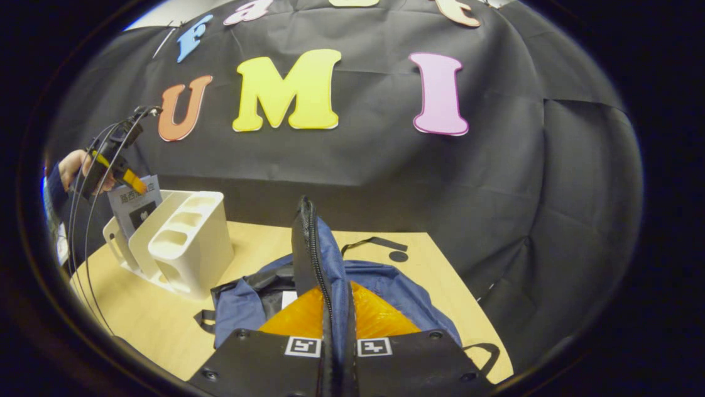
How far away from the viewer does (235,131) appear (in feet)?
1.87

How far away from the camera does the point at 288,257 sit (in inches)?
18.94

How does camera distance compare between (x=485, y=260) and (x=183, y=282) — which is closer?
(x=183, y=282)

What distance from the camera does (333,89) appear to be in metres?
0.52

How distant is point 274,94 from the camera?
21.00 inches

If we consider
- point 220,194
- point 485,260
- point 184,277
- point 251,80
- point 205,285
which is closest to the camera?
point 184,277

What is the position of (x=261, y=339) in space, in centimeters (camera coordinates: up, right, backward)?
(-6.4, -3.6, -5.8)

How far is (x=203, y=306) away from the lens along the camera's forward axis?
277 millimetres

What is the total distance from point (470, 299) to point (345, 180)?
49.9 centimetres

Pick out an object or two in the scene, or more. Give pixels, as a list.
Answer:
- limp bag (322, 267)
- worktop (139, 318)

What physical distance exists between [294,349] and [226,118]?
74.7cm

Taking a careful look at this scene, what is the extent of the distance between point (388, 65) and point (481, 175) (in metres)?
0.48

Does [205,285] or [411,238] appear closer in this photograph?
[205,285]

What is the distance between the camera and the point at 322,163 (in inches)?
23.15

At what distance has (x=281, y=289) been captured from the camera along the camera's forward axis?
1.164 ft

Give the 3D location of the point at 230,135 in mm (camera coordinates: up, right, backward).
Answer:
(248, -401, -574)

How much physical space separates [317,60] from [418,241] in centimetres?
73.0

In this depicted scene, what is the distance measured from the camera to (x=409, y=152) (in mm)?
560
